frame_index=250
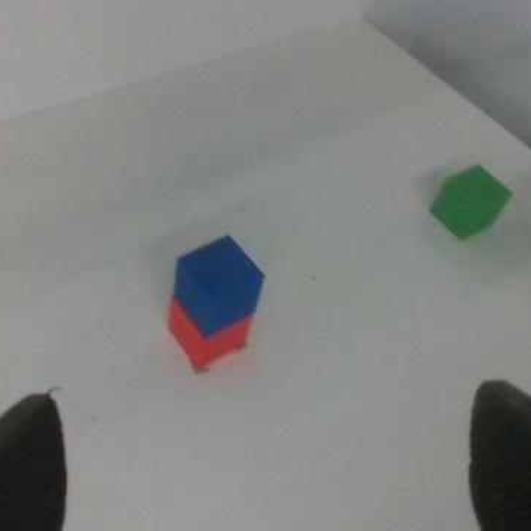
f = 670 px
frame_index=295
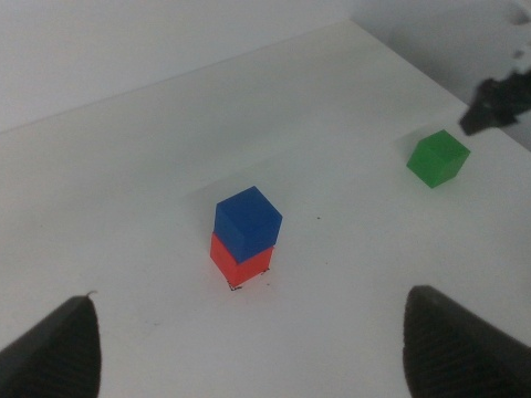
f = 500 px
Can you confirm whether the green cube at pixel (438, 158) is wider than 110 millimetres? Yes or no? no
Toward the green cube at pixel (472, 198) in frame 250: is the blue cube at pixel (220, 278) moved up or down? up
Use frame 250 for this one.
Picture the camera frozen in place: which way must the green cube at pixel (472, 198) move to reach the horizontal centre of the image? left
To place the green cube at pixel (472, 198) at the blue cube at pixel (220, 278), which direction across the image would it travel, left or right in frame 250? left
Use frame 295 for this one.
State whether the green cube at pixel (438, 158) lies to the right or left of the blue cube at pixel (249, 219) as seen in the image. right
